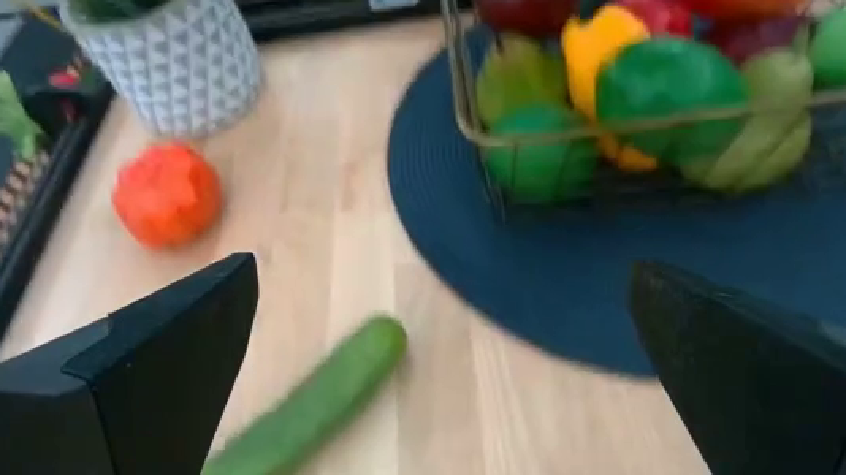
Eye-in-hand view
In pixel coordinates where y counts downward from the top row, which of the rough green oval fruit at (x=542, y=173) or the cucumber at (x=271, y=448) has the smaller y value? The rough green oval fruit.
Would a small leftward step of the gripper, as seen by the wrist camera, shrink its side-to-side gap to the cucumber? Yes.
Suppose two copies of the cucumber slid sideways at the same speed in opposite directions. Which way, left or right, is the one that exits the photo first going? Left.
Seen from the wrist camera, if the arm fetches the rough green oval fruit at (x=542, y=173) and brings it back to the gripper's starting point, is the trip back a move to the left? Yes.
